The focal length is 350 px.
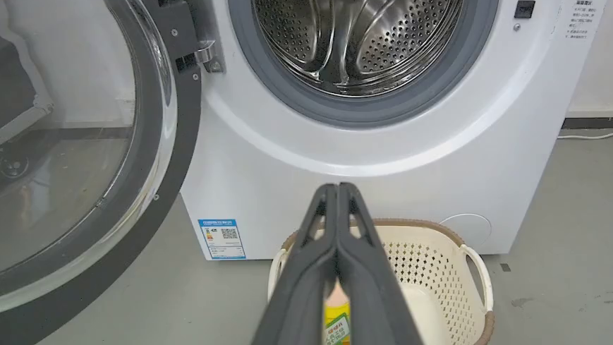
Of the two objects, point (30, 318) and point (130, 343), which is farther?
point (130, 343)

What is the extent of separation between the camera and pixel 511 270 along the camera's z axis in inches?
25.47

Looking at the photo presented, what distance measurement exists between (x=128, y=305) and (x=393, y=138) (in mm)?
576

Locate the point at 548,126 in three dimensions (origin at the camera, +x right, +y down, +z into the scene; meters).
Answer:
(0.365, -0.071, 0.480)

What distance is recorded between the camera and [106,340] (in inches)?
24.13

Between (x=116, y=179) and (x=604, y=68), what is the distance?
4.118ft

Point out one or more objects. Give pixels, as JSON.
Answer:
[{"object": "door", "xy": [39, 140]}]

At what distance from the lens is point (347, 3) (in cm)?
78.2

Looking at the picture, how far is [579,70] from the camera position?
43.0 centimetres

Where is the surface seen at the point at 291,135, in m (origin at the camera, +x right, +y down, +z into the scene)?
(-0.021, -0.057, 0.545)

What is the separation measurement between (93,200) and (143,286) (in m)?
0.389

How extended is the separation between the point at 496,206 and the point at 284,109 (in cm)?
39.8

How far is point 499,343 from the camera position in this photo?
52.8cm

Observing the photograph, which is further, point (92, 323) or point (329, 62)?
point (329, 62)

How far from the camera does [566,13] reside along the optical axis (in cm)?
39.9

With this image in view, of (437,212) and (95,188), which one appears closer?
(95,188)

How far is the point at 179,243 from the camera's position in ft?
2.580

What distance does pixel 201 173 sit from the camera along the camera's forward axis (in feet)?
1.901
